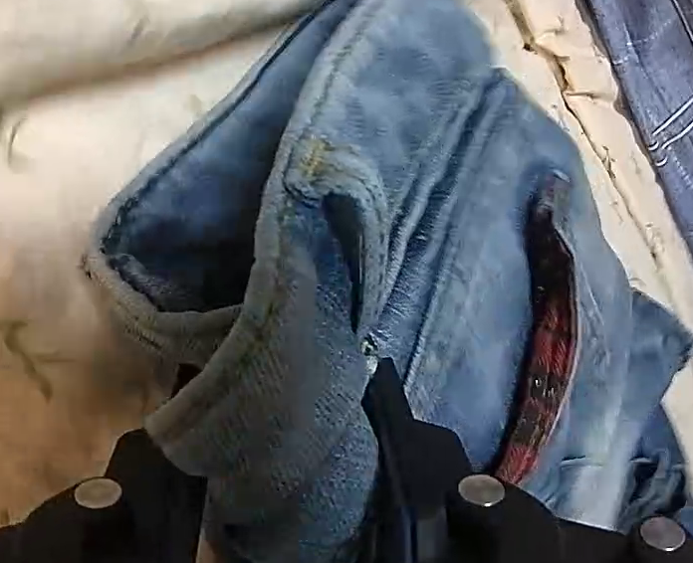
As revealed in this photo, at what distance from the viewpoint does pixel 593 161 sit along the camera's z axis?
1.295ft

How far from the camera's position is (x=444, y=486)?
0.086 m

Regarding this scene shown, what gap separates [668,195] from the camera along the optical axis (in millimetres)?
471

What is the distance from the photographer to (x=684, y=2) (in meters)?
0.413

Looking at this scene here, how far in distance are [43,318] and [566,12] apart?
42.0 cm

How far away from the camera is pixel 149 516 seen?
78 mm

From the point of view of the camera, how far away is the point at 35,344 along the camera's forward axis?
0.145 metres

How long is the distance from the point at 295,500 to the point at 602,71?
44.8cm

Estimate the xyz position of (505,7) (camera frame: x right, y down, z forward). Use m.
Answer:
(0.109, -0.177, 0.371)

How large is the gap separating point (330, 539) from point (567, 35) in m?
0.417

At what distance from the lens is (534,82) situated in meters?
0.373

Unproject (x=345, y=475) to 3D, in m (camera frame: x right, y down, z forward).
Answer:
(0.000, 0.031, 0.094)

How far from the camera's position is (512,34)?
1.219ft

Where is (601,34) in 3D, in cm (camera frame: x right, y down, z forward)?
(20.9, -19.0, 43.5)

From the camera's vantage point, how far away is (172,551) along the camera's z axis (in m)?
0.076
